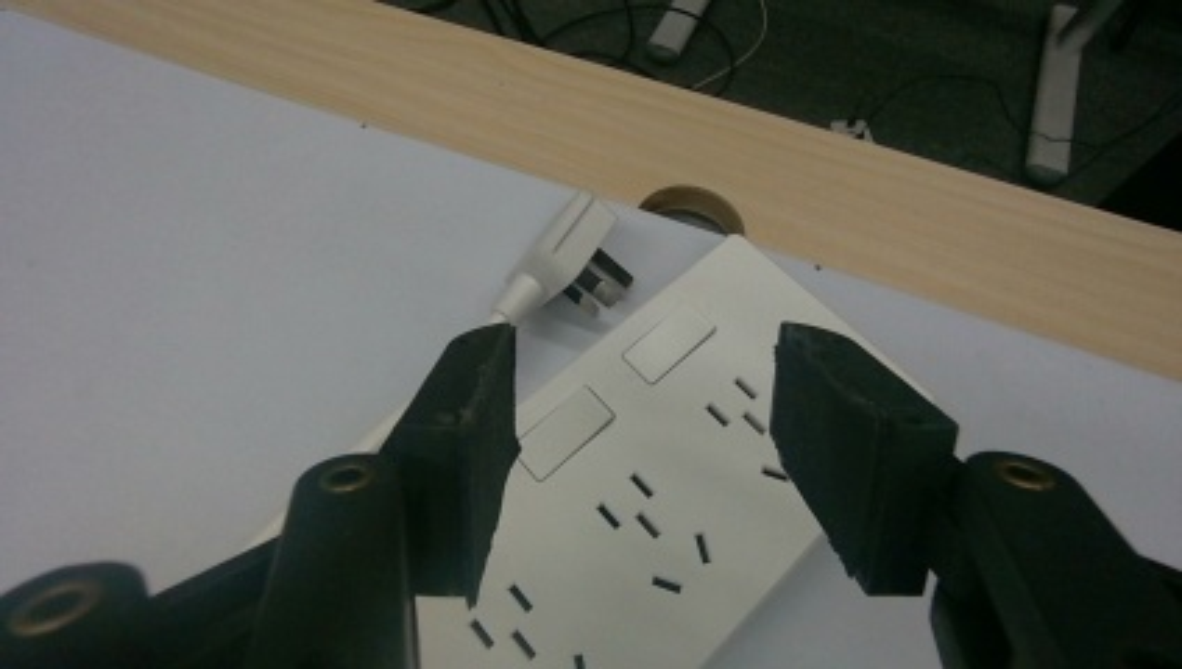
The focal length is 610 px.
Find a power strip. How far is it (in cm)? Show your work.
Location: (659, 525)
Endpoints: (531, 400), (756, 604)
Span in the image = √((756 - 531)² + (604 - 400)²) = 304 px
Actual span ≈ 8.2 cm
Distance = focal length × actual span / span in the image = 610 × 8.2 / 304 = 16.5 cm
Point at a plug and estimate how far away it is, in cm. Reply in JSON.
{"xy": [564, 266], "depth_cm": 19.3}
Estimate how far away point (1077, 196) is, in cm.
107.6
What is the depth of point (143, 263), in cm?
22.9
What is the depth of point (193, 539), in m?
0.186
